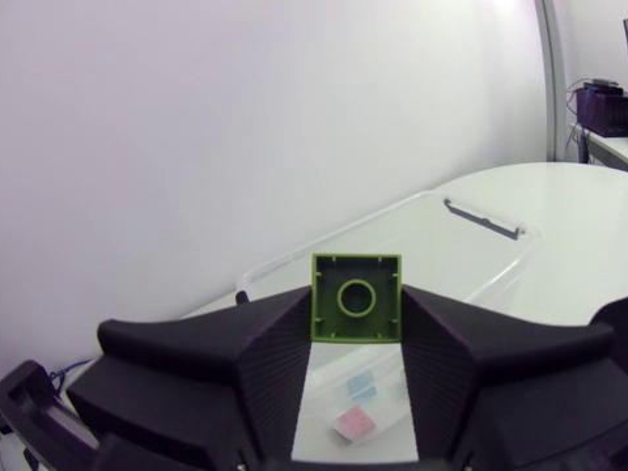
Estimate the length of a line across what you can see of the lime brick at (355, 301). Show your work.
Physical size ~ 3.3 cm
Opposite edges: (355, 254), (355, 343)
Apparent size = 343 - 254 = 89 px
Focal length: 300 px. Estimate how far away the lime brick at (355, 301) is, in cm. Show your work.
Distance from the camera = focal length * physical size / apparent size = 300 * 3.3 / 89 = 11.1 cm
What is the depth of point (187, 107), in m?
0.446
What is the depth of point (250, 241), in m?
0.588
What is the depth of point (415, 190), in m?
0.814
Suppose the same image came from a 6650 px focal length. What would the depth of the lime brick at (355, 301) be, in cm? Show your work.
Distance from the camera = focal length * physical size / apparent size = 6650 * 3.3 / 89 = 246.6 cm
